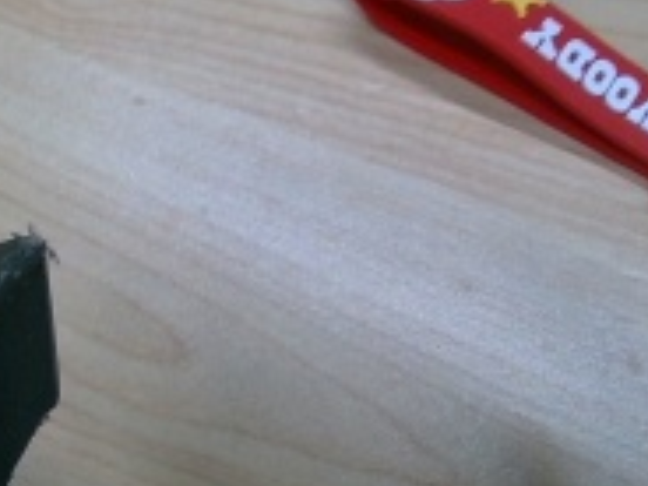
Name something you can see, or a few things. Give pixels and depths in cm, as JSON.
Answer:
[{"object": "red strap keychain", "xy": [628, 107], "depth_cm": 14.0}]

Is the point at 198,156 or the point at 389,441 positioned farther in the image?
the point at 198,156

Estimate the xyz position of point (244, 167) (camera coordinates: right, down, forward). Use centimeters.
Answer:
(-1.5, -1.4, 14.2)

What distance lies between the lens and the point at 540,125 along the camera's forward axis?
147 mm

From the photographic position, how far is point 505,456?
119 millimetres

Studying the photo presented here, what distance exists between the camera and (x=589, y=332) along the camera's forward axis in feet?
0.42

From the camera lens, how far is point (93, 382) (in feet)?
0.41

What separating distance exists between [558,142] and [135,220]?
80mm

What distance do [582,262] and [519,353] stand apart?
0.069ft

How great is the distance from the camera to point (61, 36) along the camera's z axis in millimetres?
156

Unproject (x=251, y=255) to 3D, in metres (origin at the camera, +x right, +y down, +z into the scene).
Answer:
(-0.013, 0.002, 0.134)

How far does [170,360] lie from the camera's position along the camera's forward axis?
0.412ft

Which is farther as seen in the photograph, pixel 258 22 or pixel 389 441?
pixel 258 22

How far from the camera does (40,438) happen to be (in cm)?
12.0

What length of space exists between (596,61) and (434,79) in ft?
0.10

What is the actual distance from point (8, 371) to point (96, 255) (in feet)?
0.18

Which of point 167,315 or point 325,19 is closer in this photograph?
point 167,315

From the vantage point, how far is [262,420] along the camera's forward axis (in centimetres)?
12.1
